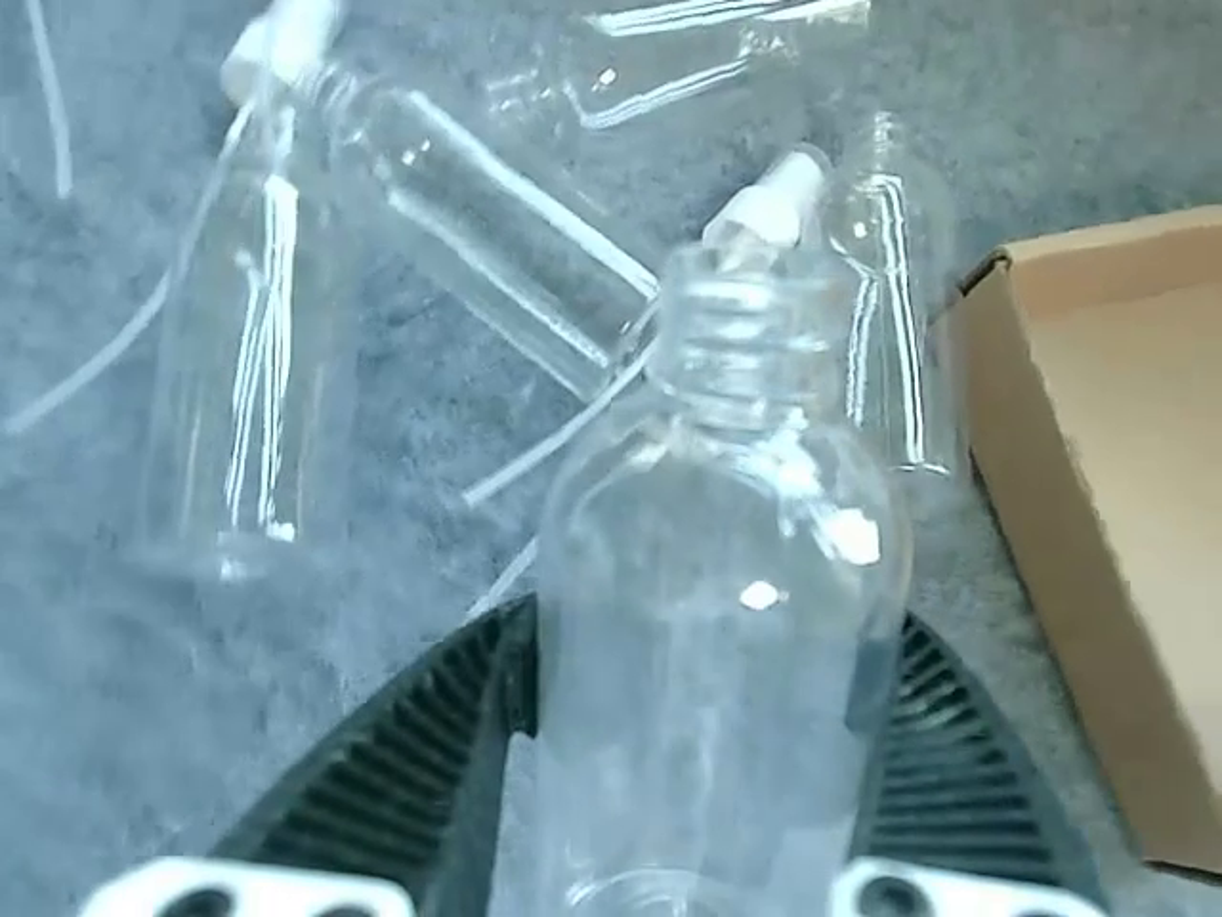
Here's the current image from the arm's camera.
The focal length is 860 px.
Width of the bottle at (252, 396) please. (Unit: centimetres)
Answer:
Roughly 4.7 centimetres.
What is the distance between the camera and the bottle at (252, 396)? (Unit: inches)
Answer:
Roughly 8.6 inches.
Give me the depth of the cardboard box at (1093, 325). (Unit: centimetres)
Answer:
Roughly 26.2 centimetres.
